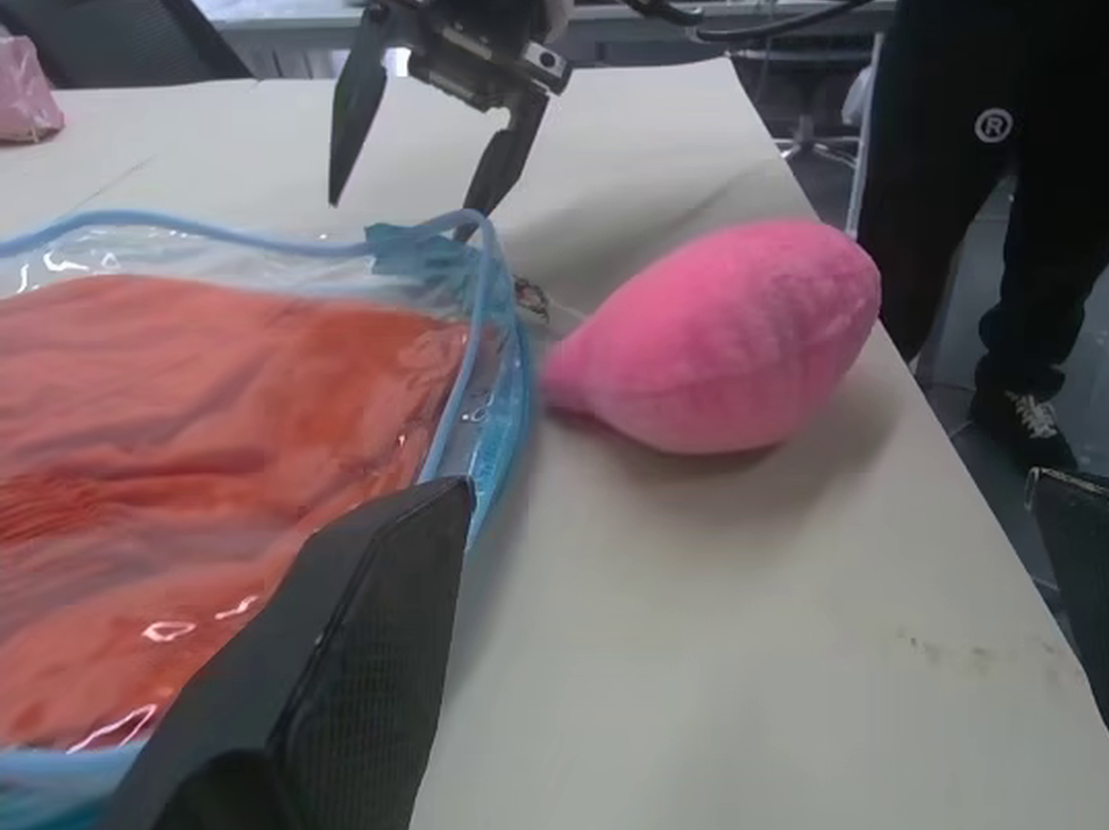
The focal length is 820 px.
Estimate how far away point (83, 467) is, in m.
0.203
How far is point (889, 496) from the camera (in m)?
0.218
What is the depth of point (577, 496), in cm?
21.6
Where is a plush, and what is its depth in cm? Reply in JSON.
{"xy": [723, 345], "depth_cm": 20.4}
